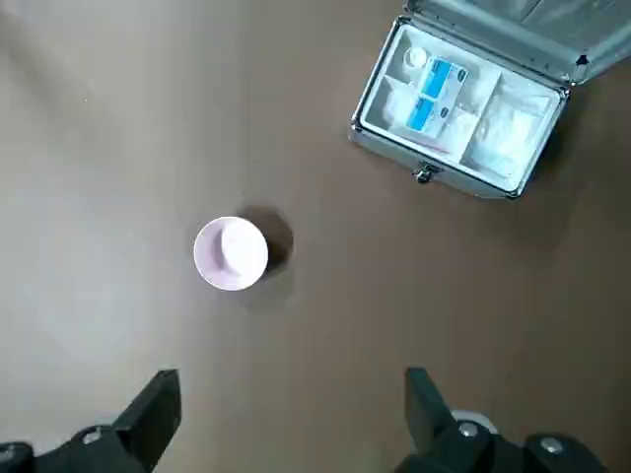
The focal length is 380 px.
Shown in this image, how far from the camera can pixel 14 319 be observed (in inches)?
26.69

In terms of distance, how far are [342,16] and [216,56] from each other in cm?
21.1

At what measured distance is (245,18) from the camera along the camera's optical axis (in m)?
0.605

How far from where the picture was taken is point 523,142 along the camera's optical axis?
1.684 ft

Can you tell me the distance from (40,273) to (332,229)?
519 millimetres

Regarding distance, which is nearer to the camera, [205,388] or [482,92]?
[482,92]

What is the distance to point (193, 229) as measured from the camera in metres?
0.647

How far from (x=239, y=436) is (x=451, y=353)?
0.404m

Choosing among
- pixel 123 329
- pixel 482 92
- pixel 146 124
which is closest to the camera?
pixel 482 92

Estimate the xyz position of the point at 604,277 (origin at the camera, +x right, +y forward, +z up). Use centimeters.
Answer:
(47.7, 62.6, -6.5)

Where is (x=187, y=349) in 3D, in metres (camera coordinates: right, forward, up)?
(-0.227, 0.671, -0.196)

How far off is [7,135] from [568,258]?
0.962 meters

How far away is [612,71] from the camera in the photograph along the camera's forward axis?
59.2 cm

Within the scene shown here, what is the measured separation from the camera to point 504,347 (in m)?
0.646

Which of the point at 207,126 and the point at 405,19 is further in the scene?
the point at 207,126

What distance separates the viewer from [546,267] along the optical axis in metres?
0.628

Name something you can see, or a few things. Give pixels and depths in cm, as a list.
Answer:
- open grey case [463,99]: 50.6 cm
- pink bowl [231,252]: 64.8 cm

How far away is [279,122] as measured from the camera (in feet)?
2.037
